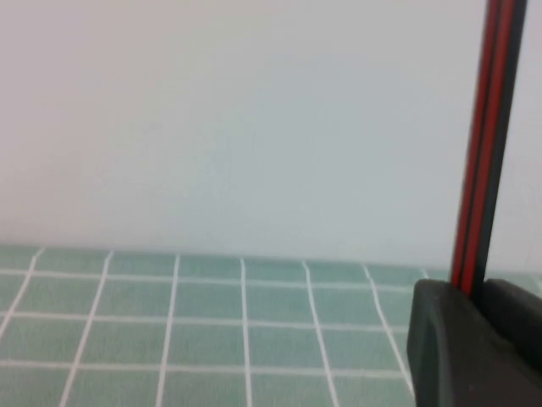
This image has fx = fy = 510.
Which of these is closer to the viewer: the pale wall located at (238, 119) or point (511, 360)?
point (511, 360)
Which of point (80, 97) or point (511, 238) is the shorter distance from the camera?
point (80, 97)
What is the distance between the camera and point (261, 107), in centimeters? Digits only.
35.2
